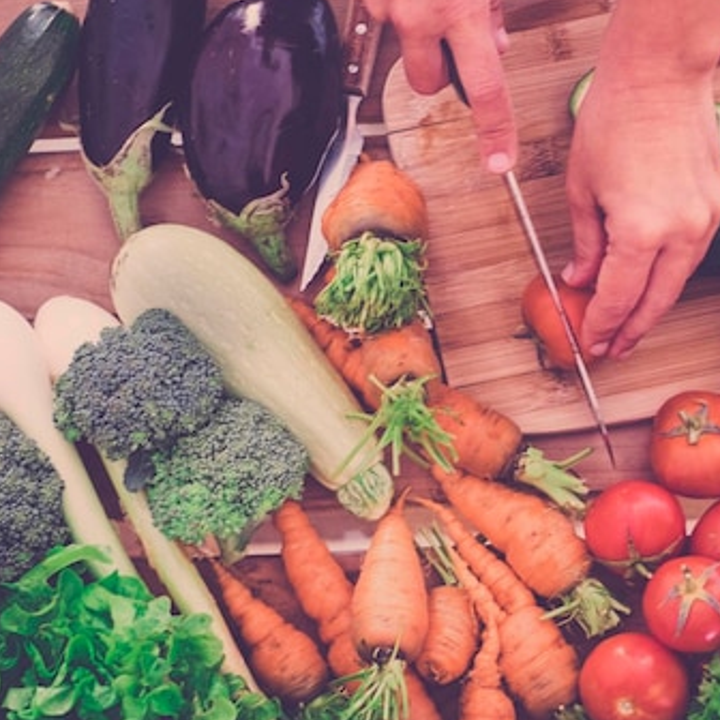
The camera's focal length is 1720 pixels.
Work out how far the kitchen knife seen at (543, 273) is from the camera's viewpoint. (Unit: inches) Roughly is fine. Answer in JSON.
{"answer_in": 37}
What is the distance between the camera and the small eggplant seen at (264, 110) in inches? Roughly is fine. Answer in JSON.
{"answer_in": 36}
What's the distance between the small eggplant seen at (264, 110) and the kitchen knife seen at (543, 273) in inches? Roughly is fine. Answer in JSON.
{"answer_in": 7}
